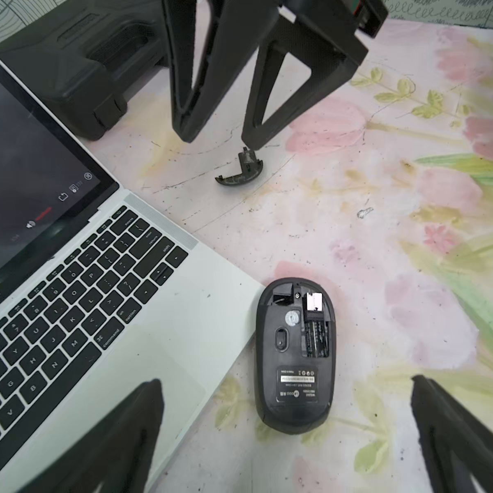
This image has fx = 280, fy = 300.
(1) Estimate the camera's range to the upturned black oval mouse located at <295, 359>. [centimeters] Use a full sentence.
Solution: In camera coordinates, the upturned black oval mouse located at <295, 359> has a depth of 19.0 centimeters.
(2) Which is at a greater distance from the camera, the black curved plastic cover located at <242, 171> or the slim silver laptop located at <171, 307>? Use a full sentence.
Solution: Of the black curved plastic cover located at <242, 171> and the slim silver laptop located at <171, 307>, the one farther from the camera is the black curved plastic cover.
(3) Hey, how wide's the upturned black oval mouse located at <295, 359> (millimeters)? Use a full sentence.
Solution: The upturned black oval mouse located at <295, 359> measures 56 millimeters across.
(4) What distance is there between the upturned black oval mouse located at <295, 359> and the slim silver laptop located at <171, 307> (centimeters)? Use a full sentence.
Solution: The upturned black oval mouse located at <295, 359> and the slim silver laptop located at <171, 307> sit about 11.6 centimeters from each other.
